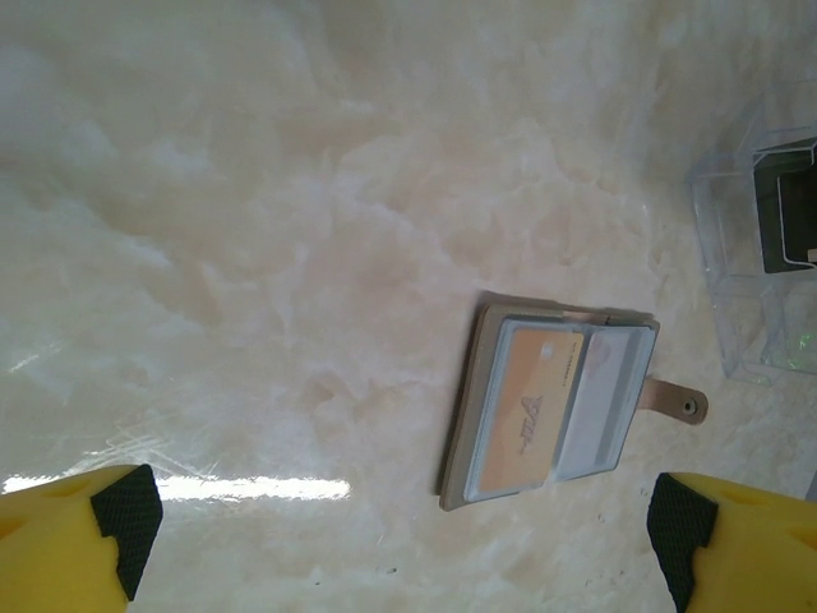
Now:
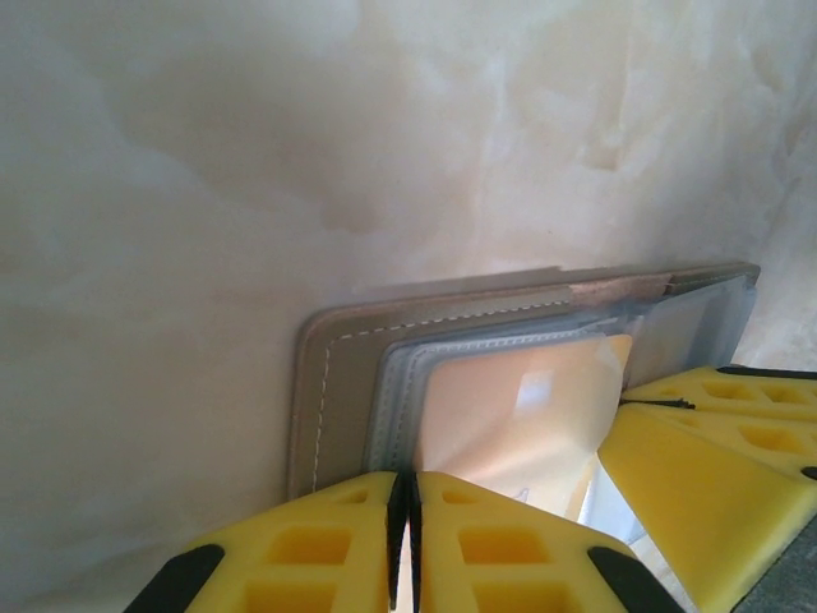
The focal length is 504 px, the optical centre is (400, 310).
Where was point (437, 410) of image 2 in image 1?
[508, 348]
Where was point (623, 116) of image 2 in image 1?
[571, 246]
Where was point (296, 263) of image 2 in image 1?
[470, 288]
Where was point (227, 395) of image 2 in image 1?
[447, 329]
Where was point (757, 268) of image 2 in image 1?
[656, 322]
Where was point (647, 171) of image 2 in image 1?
[584, 267]
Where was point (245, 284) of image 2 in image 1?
[457, 292]
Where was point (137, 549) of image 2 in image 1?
[414, 381]
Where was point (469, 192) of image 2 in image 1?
[518, 270]
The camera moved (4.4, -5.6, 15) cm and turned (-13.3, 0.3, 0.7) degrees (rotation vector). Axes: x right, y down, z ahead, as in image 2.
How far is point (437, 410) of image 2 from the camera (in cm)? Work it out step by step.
In image 1: (508, 348)
Lens distortion: small
Without the rotation = (508, 348) rotated by (13.3, -0.3, -0.7) degrees = (506, 229)
Shift in y = 229 - 410 = -181 px
Pixels from centre = 229 - 310 = -81 px
Depth = (focal length * move down - pixels from centre * move ahead) / shift = (504 * (-5.6) - (-81) * 15) / (-181) = (-2822.4 - (-1215)) / (-181) = -1607.4 / (-181) = 8.9 cm
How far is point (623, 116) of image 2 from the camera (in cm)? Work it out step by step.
In image 1: (571, 246)
Lens distortion: small
Without the rotation = (571, 246) rotated by (13.3, -0.3, -0.7) degrees = (577, 119)
Shift in x = 577 - 623 = -46 px
Pixels from centre = 577 - 400 = 177 px
Depth = (focal length * move right - pixels from centre * move ahead) / shift = (504 * 4.4 - 177 * 15) / (-46) = (2217.6 - 2655) / (-46) = -437.4 / (-46) = 9.5 cm
